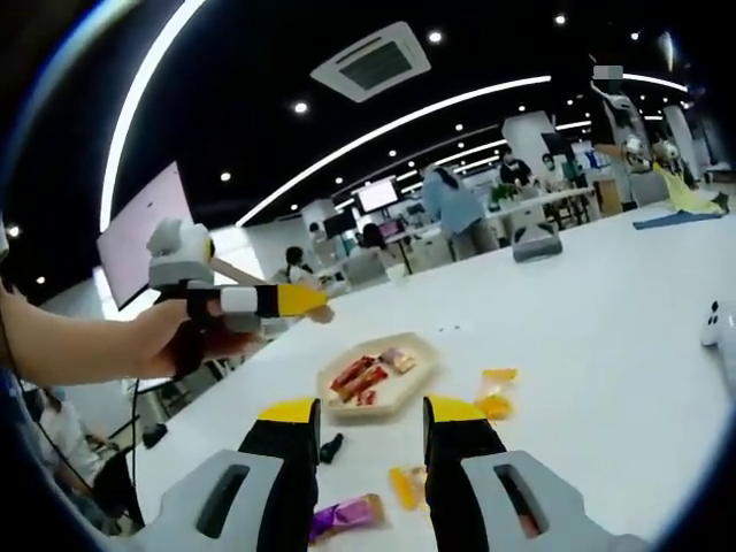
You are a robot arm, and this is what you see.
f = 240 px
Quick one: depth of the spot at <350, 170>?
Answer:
approximately 5.050 metres
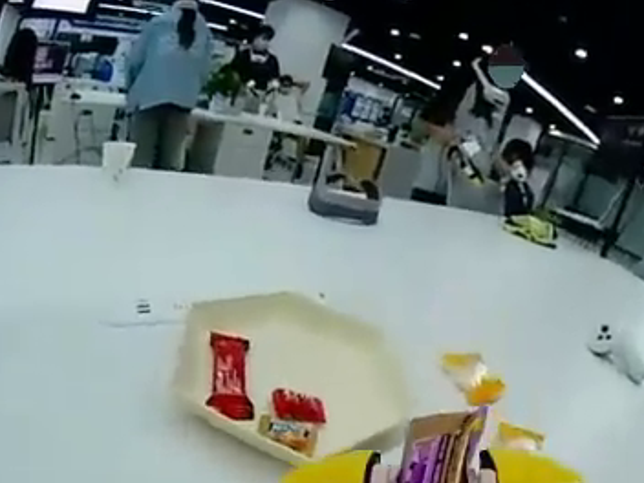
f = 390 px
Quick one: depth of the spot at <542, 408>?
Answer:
approximately 0.348 metres
